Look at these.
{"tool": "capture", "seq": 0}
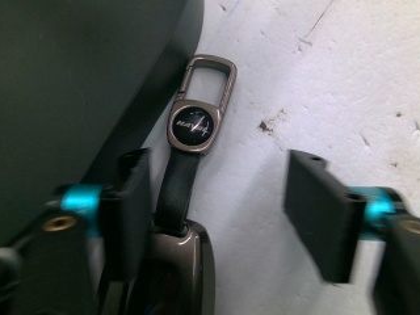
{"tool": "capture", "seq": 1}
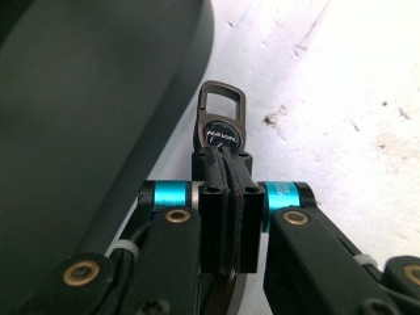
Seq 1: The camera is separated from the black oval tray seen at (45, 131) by 15.8 cm.
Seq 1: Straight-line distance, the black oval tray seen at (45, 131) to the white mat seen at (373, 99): 17.3 cm.
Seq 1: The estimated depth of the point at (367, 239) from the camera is 12.7 cm.
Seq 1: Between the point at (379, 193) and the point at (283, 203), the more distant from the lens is the point at (379, 193).
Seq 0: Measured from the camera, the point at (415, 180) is 11.3 cm away.
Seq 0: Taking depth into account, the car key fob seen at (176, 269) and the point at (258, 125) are 6.5 cm apart.
